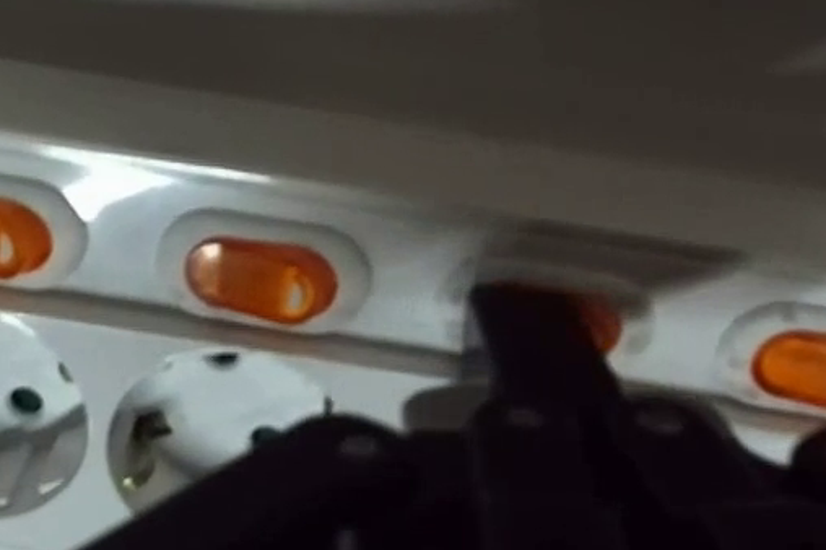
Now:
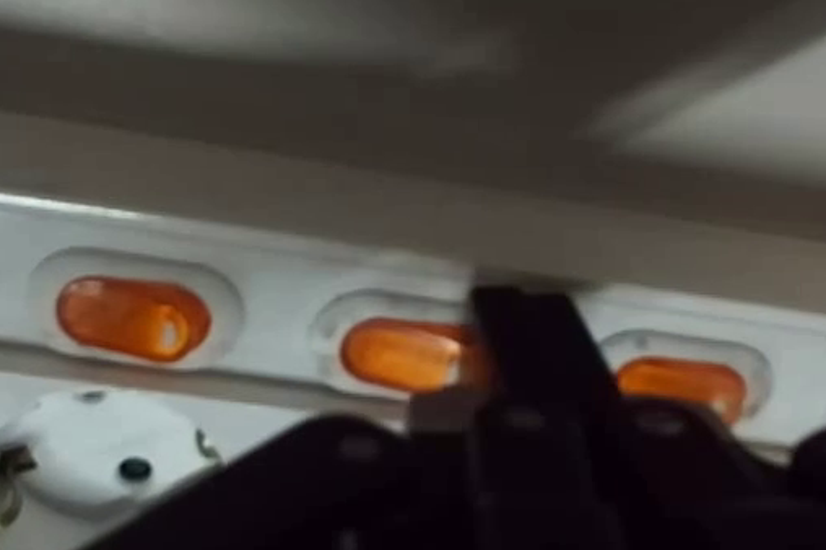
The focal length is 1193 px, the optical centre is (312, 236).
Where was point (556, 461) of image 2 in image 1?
on the gripper
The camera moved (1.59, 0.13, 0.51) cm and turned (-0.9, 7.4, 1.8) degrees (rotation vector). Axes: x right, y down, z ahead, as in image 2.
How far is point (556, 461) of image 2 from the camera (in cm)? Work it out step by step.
In image 1: it moves with the camera, so can't triangulate
Depth ≈ 11.6 cm
